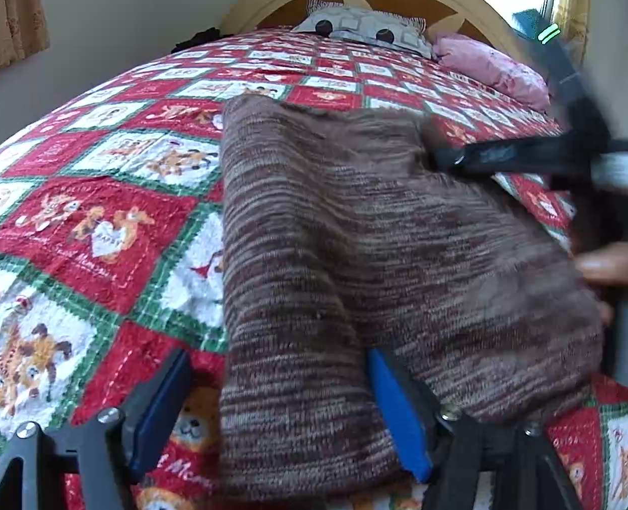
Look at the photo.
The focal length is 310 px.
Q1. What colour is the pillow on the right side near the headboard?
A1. The pillow on the right near the headboard is pink.

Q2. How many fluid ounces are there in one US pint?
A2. There are 16 US fluid ounces in one US pint.

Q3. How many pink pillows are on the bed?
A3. One pink pillow

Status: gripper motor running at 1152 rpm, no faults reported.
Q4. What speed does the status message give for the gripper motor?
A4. 1152 rpm

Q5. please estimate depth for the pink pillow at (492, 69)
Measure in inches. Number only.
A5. 39.0

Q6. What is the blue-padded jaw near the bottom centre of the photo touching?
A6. It is touching the brown knitted fabric.

